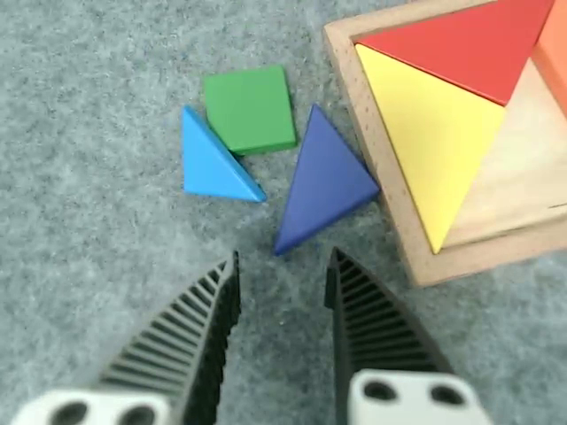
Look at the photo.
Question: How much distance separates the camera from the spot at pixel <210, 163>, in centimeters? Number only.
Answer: 16.0

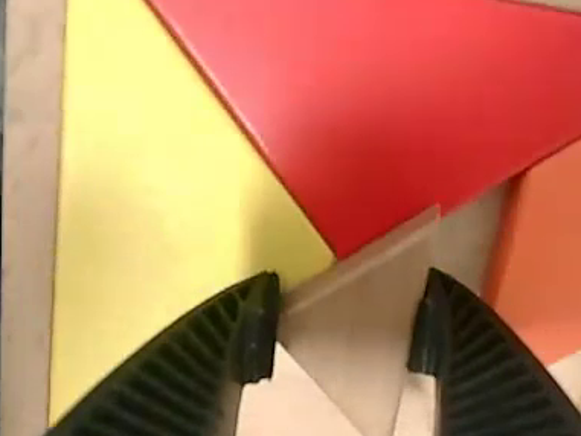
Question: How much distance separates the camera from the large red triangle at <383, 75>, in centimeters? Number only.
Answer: 11.2

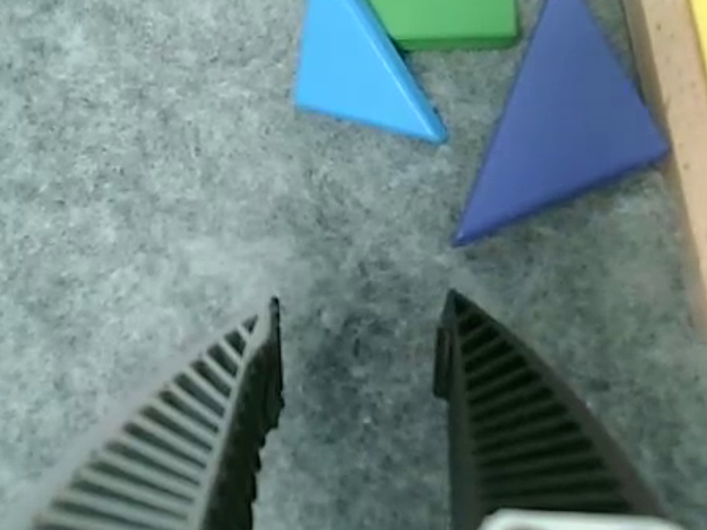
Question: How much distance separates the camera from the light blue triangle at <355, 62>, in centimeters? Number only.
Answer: 14.9

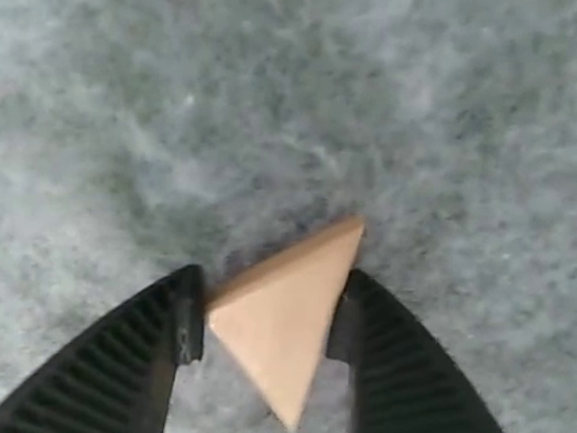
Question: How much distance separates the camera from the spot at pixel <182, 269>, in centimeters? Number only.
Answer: 11.4

